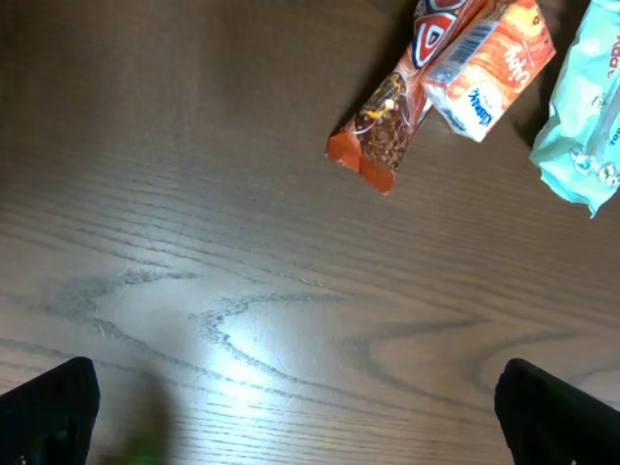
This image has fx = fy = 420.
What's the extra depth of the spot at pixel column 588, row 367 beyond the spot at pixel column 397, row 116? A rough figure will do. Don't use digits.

One hundred fifteen millimetres

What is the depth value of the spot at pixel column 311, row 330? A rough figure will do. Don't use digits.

Three hundred seven millimetres

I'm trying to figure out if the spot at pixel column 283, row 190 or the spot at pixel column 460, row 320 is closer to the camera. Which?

The spot at pixel column 283, row 190

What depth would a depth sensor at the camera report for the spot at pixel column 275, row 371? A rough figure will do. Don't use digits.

Three hundred ten millimetres

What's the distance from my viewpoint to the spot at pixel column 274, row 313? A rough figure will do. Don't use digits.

Two hundred ninety-nine millimetres

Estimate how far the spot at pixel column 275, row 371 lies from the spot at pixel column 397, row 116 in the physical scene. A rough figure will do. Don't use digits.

One hundred ninety-seven millimetres

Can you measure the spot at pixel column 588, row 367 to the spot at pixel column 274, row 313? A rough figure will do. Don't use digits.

Two hundred seventy-six millimetres

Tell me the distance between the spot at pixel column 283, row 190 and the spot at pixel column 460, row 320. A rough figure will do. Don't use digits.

One hundred seventy-two millimetres

